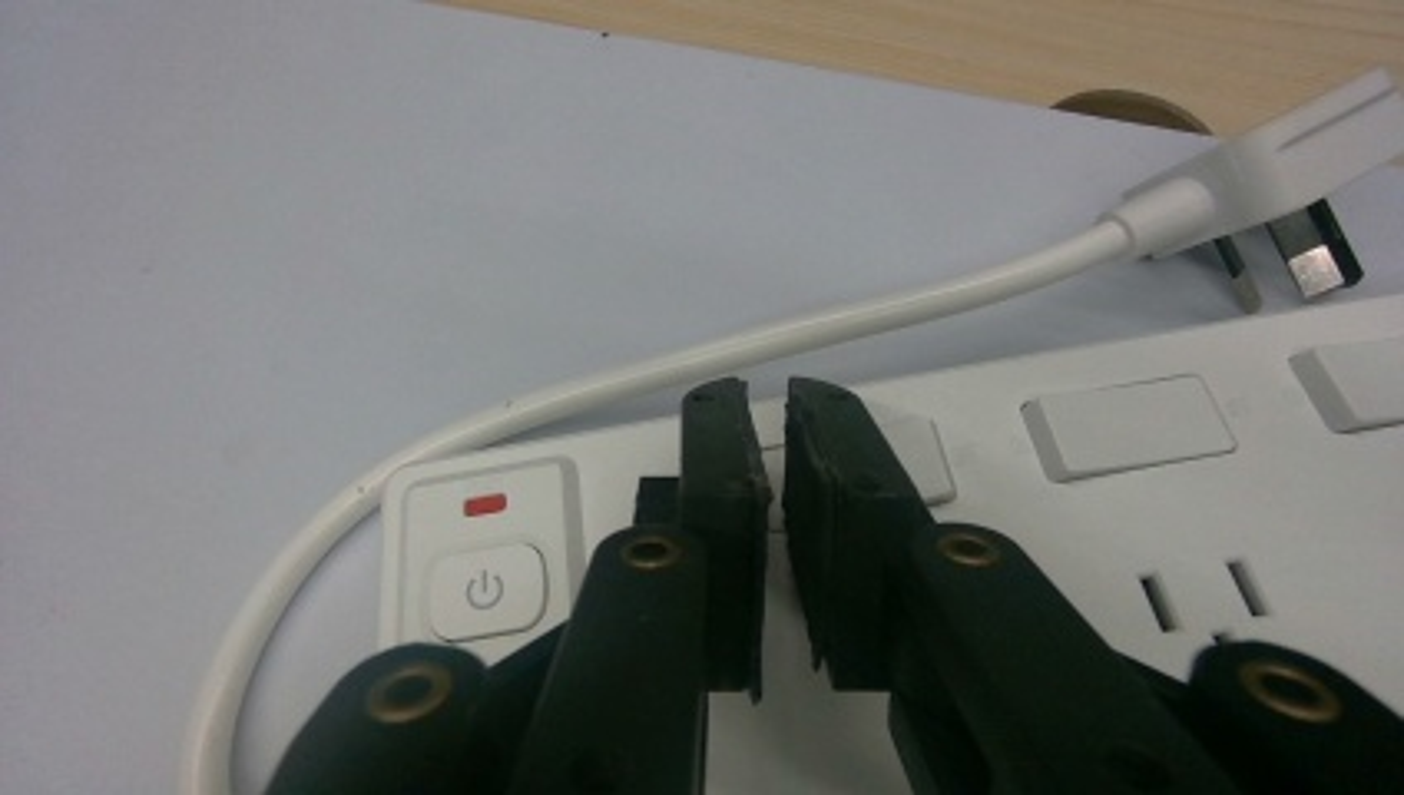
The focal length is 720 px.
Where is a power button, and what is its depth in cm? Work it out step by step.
Pixel: (485, 581)
Edges: (427, 601), (545, 584)
Size in the image = sqrt((545 - 427)^2 + (601 - 584)^2) = 119 px
True size ≈ 1.8 cm
Depth = focal length * true size / size in the image = 720 * 1.8 / 119 = 10.9 cm
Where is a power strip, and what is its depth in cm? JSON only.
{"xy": [1183, 458], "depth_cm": 10.9}
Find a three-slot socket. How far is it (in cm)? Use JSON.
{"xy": [1236, 568], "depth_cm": 10.3}
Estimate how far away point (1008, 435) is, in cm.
11.4
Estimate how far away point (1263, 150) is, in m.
0.121
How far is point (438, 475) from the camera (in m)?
0.120
